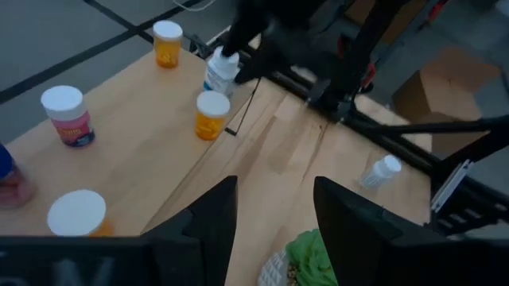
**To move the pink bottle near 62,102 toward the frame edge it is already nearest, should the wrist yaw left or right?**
right

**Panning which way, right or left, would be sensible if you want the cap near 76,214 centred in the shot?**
left

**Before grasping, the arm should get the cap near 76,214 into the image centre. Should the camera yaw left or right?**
left

